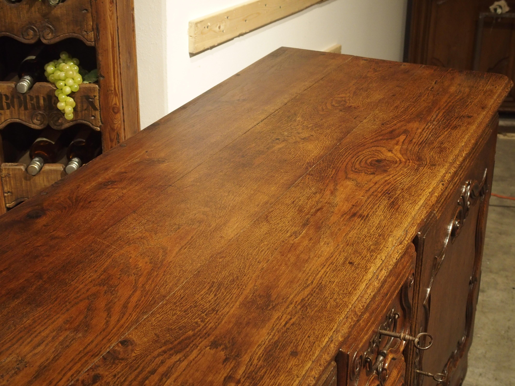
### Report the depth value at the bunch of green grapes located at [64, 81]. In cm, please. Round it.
194 cm from the camera.

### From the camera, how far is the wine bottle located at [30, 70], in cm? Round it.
Its depth is about 202 cm.

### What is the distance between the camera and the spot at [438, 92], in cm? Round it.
About 184 cm.

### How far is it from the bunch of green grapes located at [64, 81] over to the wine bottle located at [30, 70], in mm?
About 129 mm.

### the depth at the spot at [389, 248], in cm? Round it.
Maybe 138 cm.

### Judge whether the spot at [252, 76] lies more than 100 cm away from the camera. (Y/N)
Y

